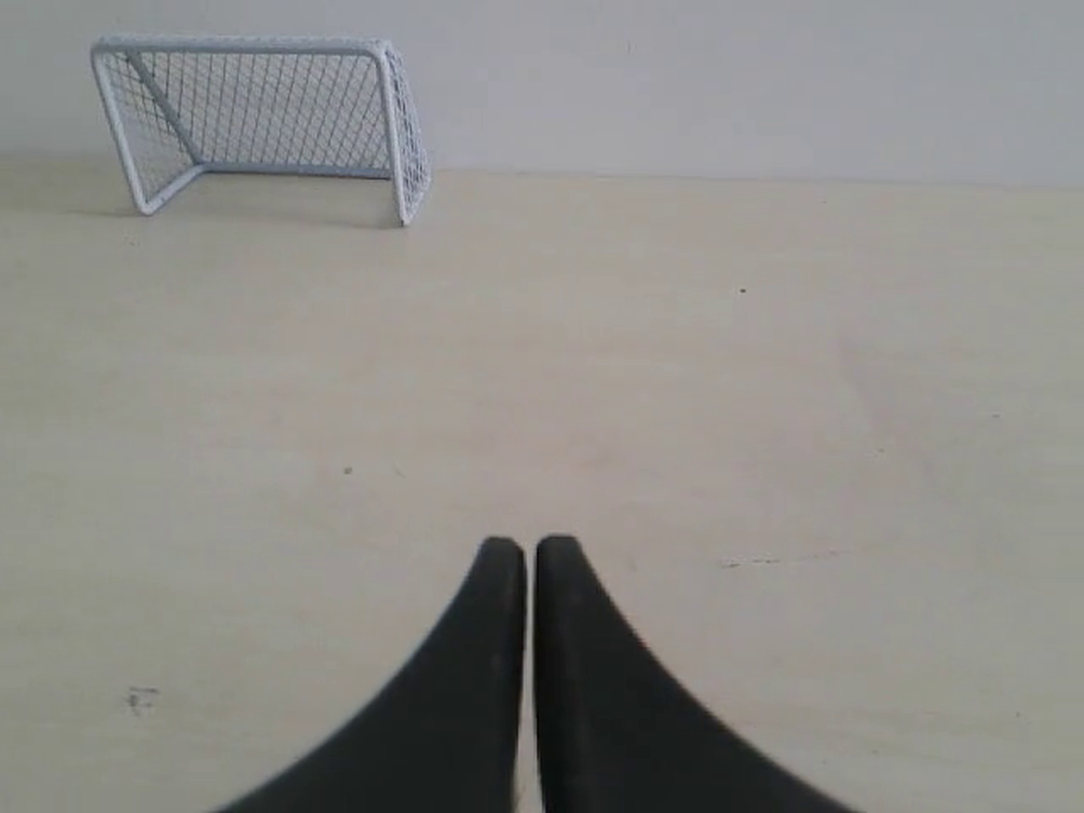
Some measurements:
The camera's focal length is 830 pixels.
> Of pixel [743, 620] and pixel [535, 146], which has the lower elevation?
Pixel [743, 620].
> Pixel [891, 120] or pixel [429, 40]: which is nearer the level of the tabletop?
Pixel [891, 120].
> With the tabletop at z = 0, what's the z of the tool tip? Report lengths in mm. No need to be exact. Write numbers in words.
One hundred seventy-two millimetres.
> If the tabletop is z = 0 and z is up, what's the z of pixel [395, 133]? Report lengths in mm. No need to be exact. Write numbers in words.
Sixty-eight millimetres.
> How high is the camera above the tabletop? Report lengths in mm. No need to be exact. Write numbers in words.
Two hundred sixty-nine millimetres.
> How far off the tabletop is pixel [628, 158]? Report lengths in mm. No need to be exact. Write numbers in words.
Fifteen millimetres.
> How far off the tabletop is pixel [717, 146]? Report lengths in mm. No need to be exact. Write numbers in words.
Twenty-seven millimetres.
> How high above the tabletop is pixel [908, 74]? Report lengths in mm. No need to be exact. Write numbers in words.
Eighty-four millimetres.
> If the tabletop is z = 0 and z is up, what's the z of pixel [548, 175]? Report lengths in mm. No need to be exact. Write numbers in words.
Zero millimetres.
